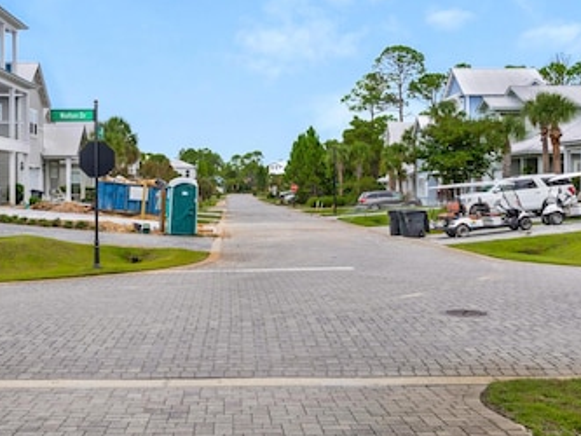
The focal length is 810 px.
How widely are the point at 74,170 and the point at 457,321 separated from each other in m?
51.9

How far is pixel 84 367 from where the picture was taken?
28.2 feet

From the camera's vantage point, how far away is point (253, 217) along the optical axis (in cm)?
5507

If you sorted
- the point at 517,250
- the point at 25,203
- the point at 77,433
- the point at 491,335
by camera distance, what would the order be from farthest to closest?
1. the point at 25,203
2. the point at 517,250
3. the point at 491,335
4. the point at 77,433

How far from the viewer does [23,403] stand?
7.15 m

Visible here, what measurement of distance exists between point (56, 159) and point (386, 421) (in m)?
50.8

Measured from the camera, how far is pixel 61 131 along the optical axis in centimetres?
5483

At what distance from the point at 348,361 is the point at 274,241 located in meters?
21.0

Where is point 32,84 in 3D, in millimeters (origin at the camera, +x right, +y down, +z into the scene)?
(-14813, -7649, 45729)

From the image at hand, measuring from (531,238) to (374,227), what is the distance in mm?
12742

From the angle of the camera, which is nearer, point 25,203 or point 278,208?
point 25,203

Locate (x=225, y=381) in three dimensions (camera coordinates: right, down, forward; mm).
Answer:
(-637, 1596, 8010)

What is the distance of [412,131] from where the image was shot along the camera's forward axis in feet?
194

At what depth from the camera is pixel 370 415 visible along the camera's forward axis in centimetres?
685

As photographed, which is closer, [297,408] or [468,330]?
[297,408]

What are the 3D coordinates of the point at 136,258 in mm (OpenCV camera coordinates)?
(-4293, 1142, 22571)

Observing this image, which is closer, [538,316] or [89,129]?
[538,316]

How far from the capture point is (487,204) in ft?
108

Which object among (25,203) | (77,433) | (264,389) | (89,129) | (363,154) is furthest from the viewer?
(363,154)

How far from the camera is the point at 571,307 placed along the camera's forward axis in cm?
1285

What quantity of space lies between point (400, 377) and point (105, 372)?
3.00m

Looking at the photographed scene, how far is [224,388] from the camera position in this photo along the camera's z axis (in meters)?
7.75

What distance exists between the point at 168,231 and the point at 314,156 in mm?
49127
